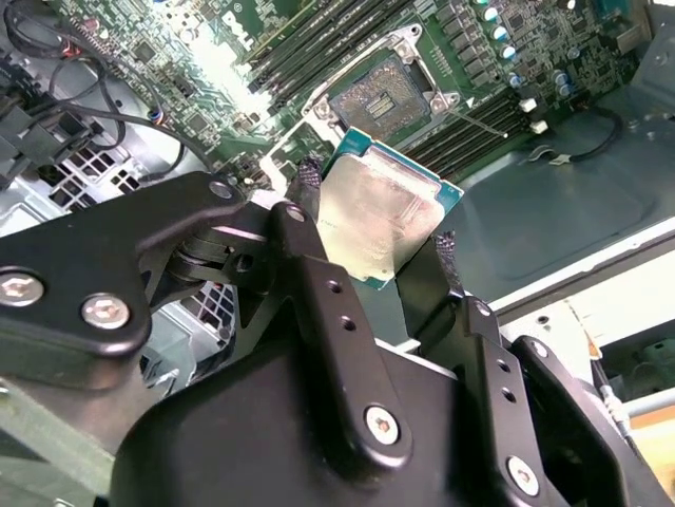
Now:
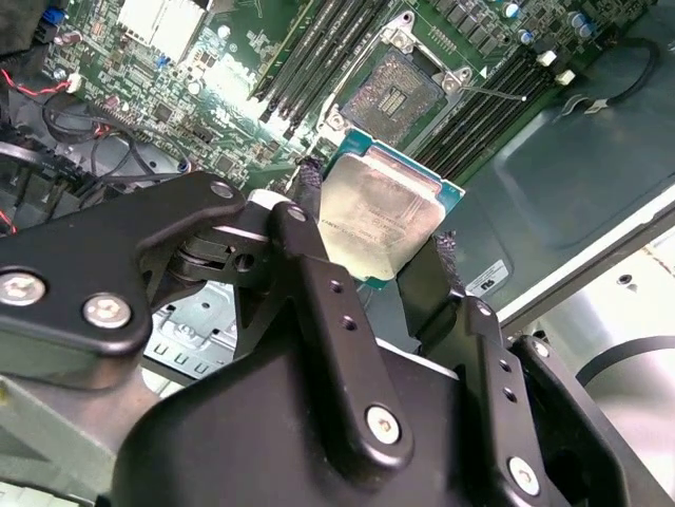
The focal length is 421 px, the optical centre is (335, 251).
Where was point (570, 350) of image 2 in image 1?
hidden
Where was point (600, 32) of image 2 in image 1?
[576, 95]
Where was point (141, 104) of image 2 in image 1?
[123, 36]
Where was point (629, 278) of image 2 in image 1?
[546, 319]
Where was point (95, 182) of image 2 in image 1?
[52, 105]
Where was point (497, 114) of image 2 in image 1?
[472, 144]
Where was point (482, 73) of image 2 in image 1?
[468, 102]
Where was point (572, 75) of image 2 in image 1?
[545, 126]
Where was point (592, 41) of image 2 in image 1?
[567, 101]
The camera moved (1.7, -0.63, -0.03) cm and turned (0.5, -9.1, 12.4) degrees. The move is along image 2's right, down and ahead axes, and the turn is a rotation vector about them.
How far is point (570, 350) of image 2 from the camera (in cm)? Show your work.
Match in image 1: hidden, so can't triangulate
Depth ≈ 37.3 cm
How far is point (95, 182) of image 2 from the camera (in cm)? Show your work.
Match in image 1: (52, 105)
Lens distortion: small
Corrected for the turn = (52, 105) rotated by (-0.5, 9.1, -12.4) degrees = (119, 173)
Parallax in x = 119 - 95 = 24 px
Pixels from centre = 119 - 335 = -216 px
Depth = (focal length × move right - pixels from centre × move ahead) / parallax = (421 × 1.7 - (-216) × (-0.03)) / 24 = (715.7 - 6.48) / 24 = 709.22 / 24 = 29.6 cm
